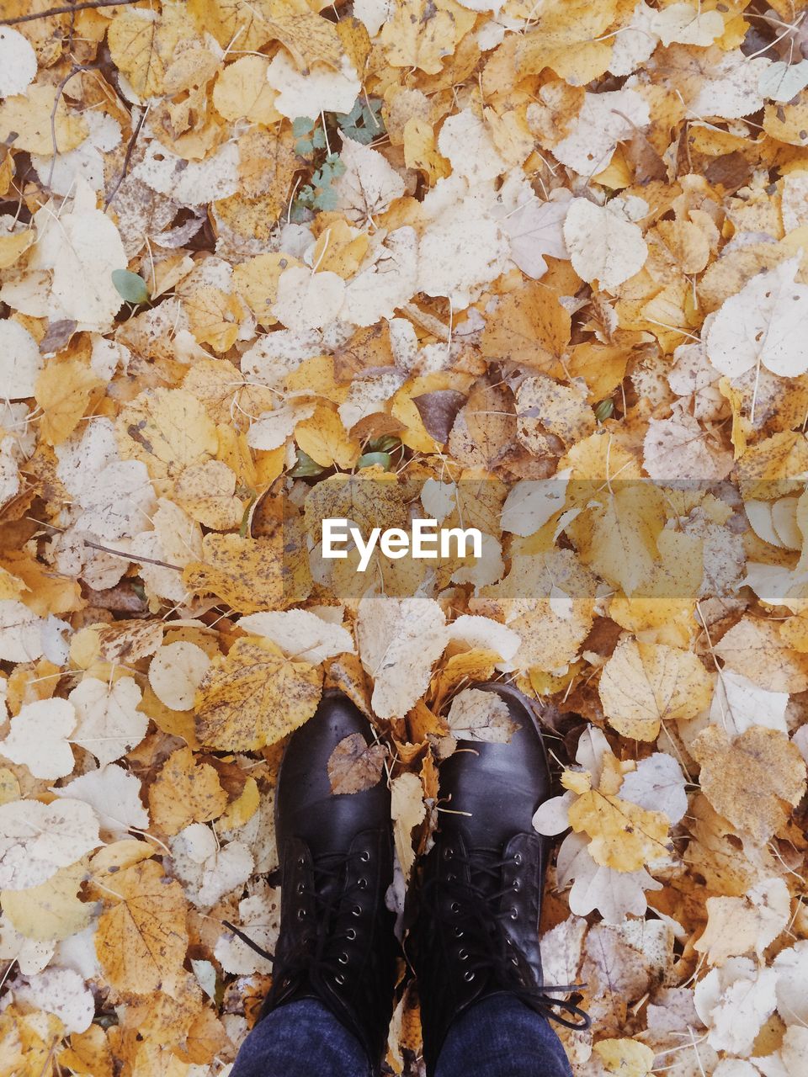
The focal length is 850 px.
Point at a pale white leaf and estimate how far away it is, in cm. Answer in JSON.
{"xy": [399, 649], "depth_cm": 68.7}
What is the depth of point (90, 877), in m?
0.71
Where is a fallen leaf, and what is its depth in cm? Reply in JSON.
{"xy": [143, 931], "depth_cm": 70.9}
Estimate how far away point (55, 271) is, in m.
0.71
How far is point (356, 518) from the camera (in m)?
0.71
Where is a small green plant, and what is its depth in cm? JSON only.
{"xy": [323, 154], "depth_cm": 71.6}
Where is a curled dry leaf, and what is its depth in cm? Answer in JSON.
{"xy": [254, 697], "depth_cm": 69.8}
